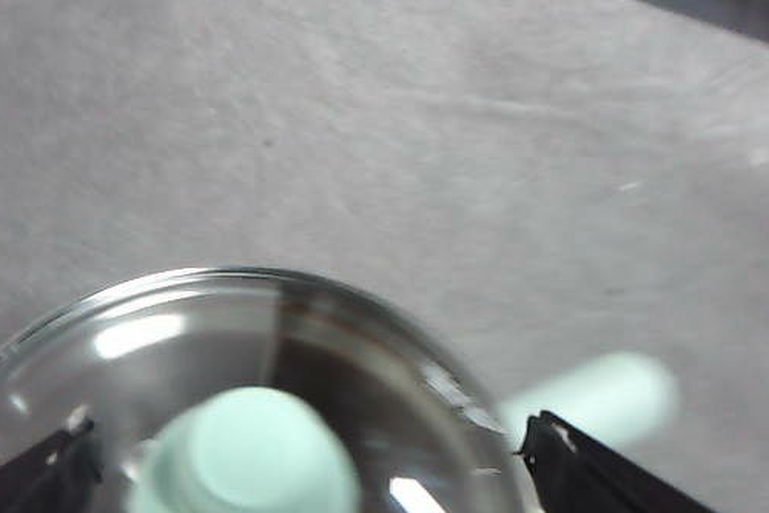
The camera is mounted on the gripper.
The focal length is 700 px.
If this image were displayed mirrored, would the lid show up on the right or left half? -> Right.
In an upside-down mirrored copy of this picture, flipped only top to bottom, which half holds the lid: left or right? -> Left.
